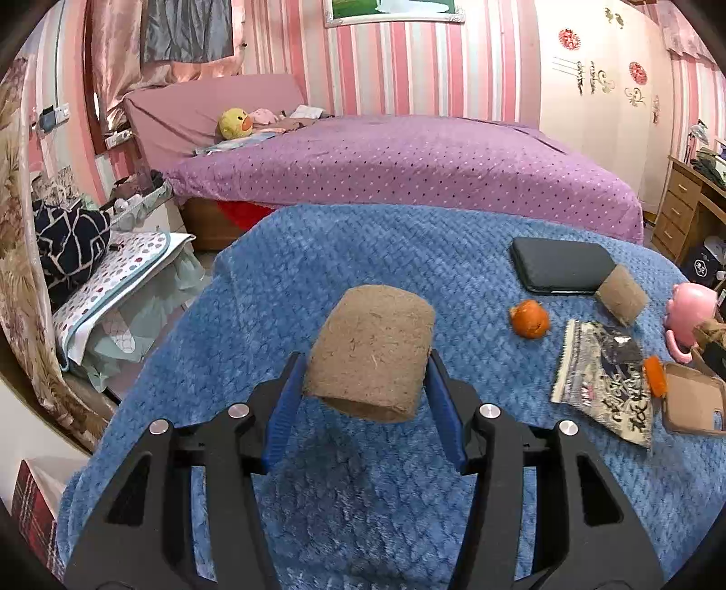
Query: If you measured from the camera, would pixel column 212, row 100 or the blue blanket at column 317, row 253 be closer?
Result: the blue blanket at column 317, row 253
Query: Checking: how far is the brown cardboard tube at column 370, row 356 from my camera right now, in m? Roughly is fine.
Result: 0.11 m
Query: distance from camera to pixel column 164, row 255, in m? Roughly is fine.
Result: 0.48 m
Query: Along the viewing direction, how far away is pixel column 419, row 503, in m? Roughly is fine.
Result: 0.12 m
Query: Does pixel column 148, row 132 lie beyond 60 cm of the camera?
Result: yes
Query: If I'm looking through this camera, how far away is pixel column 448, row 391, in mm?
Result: 86 mm
